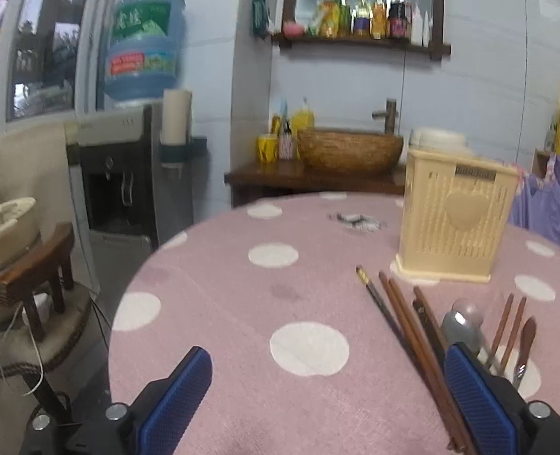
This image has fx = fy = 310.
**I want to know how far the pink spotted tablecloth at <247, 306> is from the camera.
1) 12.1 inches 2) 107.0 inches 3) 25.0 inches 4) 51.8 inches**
1

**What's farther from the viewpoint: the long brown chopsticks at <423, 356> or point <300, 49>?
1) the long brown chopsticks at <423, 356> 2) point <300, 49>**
2

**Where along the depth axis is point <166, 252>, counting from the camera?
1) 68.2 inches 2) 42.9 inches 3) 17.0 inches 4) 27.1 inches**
3

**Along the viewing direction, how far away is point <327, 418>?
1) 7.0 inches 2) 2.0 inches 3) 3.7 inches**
1

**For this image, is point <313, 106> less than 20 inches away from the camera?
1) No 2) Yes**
1

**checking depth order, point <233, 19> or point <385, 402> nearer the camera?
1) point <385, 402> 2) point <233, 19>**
1

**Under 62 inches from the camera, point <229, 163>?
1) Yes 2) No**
1

